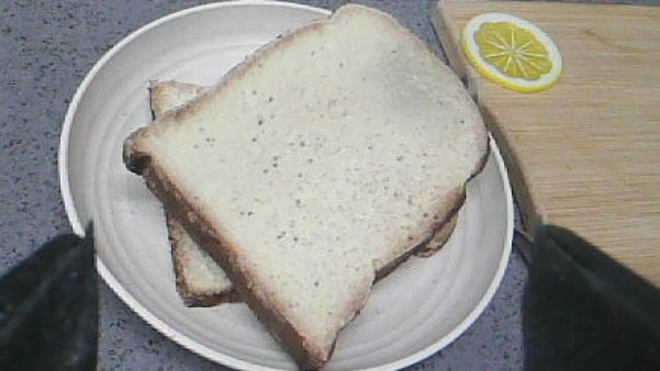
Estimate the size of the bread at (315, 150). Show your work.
Actual size ~ 10.3 cm
Edges: (241, 63), (406, 255)
Size in pixels = sqrt((406 - 241)**2 + (255 - 63)**2) = 253 px
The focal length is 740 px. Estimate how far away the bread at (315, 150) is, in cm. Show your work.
Depth = focal length * actual size / size in pixels = 740 * 10.3 / 253 = 30.1 cm
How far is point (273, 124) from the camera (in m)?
0.302
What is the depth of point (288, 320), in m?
0.267
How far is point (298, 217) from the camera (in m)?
0.287
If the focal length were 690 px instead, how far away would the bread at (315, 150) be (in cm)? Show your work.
Depth = focal length * actual size / size in pixels = 690 * 10.3 / 253 = 28.1 cm
